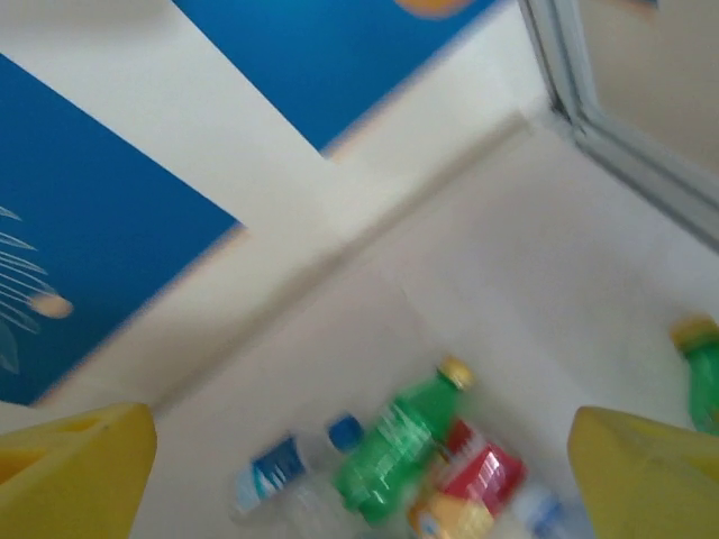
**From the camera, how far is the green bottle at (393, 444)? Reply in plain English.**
About 0.371 m from the camera.

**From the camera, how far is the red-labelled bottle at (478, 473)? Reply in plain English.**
About 0.323 m from the camera.

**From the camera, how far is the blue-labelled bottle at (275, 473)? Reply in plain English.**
About 0.426 m from the camera.

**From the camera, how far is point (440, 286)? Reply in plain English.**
About 0.487 m from the camera.

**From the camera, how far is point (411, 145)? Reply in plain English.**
About 0.523 m from the camera.

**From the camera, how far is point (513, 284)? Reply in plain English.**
About 0.441 m from the camera.

